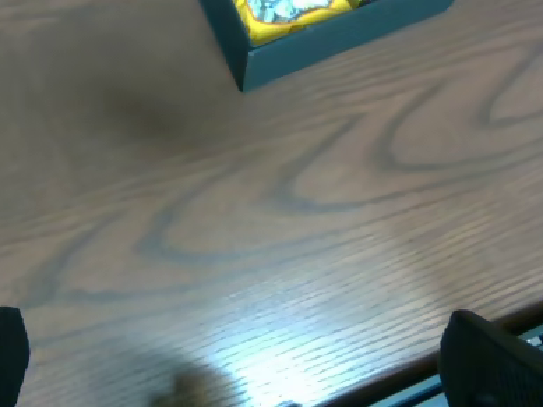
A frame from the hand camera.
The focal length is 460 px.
Which sideways direction should the gripper take to stay clear of the yellow packet at pixel (284, 0)?
Options: right | left
left
Should the gripper go down or up in the frame to widen its gap from the yellow packet at pixel (284, 0)?
Options: down | up
down
